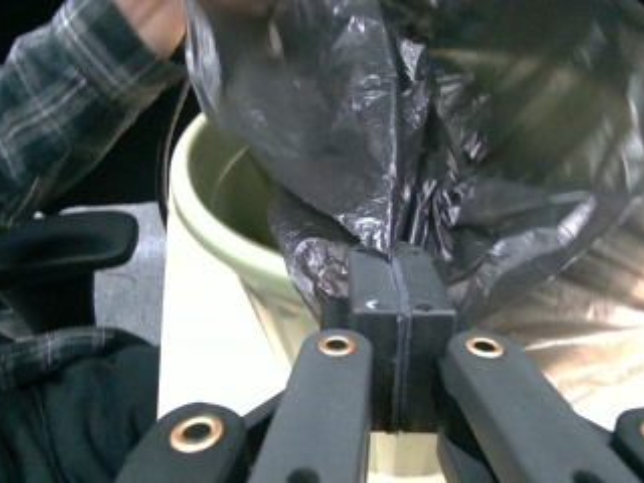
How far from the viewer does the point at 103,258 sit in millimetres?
452

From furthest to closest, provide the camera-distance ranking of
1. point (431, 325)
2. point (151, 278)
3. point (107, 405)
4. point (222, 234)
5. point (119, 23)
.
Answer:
point (151, 278), point (107, 405), point (119, 23), point (222, 234), point (431, 325)

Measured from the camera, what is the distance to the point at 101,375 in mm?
435

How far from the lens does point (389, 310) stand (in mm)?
78

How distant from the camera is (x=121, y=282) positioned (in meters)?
1.433

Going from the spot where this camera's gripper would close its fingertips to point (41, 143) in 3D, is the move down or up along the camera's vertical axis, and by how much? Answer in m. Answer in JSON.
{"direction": "up", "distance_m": 0.082}

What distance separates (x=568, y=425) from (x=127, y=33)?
343mm

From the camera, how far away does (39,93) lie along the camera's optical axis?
33.0cm

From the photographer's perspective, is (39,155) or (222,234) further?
(39,155)

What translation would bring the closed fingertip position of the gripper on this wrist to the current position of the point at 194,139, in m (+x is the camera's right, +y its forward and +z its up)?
(-0.073, 0.095, 0.054)

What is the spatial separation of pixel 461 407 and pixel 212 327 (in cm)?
33.2

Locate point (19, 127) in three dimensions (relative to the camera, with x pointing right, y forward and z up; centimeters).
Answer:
(-23.0, 34.0, 8.7)

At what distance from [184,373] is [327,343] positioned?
30.2 cm

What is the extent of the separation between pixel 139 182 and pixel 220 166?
4.113ft

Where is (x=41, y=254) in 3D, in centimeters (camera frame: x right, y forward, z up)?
(-28.2, 44.9, -1.3)

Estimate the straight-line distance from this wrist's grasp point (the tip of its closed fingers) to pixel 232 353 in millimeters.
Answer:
266

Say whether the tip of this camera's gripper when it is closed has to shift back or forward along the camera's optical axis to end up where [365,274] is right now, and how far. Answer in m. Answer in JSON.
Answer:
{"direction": "back", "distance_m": 0.023}

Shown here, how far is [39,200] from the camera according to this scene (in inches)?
15.04

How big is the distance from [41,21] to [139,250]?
0.740m

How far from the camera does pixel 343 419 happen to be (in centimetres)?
5.5

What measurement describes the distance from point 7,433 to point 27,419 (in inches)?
0.74

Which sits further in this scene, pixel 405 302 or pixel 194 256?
pixel 194 256

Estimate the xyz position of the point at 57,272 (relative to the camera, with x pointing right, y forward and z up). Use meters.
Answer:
(-0.265, 0.448, -0.031)

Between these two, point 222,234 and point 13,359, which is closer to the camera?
point 222,234

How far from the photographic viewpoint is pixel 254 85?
146mm

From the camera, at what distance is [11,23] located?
3.411 feet

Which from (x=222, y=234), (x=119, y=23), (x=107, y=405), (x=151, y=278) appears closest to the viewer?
(x=222, y=234)
